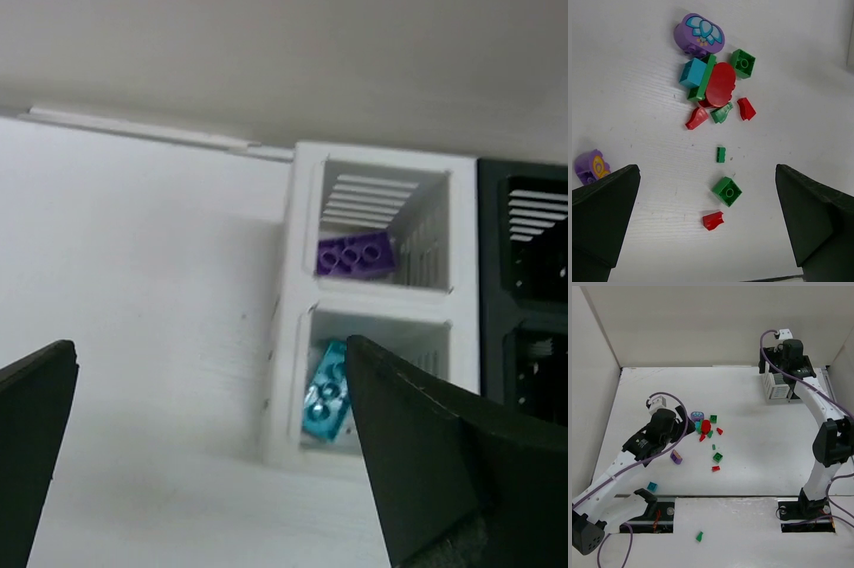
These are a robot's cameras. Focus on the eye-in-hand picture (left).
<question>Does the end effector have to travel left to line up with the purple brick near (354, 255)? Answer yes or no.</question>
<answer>no</answer>
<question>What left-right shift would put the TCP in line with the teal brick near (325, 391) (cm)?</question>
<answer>7.5 right</answer>
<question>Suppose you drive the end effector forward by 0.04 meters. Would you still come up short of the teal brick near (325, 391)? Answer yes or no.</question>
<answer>yes</answer>
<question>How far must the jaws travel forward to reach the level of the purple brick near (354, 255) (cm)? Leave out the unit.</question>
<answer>16.3</answer>
